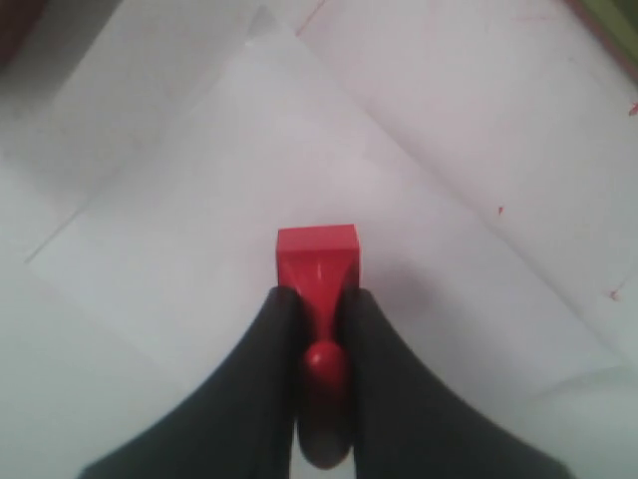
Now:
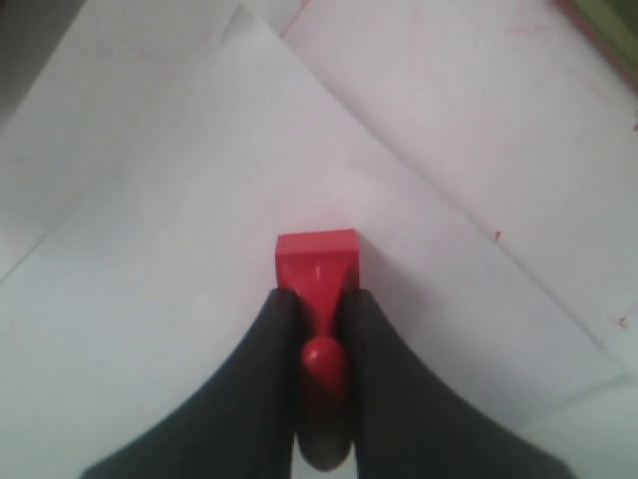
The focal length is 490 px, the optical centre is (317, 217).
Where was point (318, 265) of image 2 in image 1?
moved
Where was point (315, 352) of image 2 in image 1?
moved
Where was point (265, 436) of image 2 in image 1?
on the gripper
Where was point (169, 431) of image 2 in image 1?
on the gripper
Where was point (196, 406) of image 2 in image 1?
on the gripper
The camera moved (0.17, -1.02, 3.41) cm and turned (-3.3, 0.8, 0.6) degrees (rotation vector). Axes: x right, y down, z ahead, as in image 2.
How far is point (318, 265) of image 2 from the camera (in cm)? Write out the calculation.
Match in image 1: it moved, so can't triangulate
Estimated depth ≈ 11.0 cm
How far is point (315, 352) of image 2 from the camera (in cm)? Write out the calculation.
Match in image 1: it moved, so can't triangulate
Estimated depth ≈ 9.5 cm
